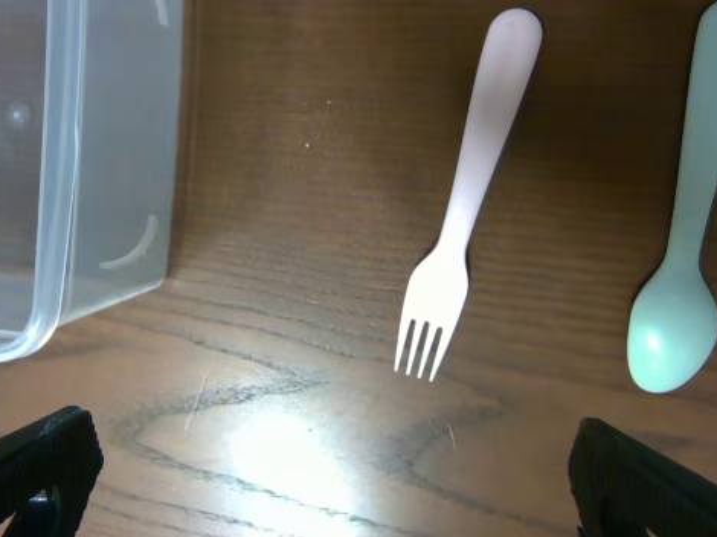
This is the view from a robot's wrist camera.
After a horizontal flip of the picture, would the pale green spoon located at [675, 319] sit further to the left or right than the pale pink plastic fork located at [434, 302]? left
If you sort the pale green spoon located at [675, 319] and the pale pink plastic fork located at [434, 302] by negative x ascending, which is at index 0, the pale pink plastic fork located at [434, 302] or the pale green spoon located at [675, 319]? the pale green spoon
